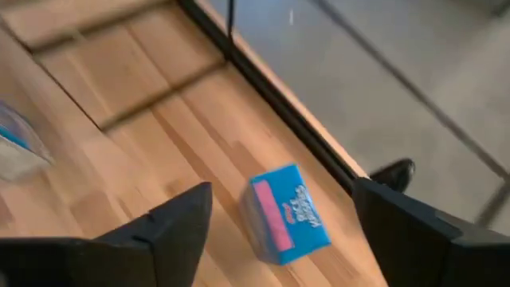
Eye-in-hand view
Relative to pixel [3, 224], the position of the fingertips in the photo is higher.
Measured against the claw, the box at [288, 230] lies right.
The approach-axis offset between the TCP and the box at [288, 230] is 6.7 centimetres.
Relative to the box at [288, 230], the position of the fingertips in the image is higher.
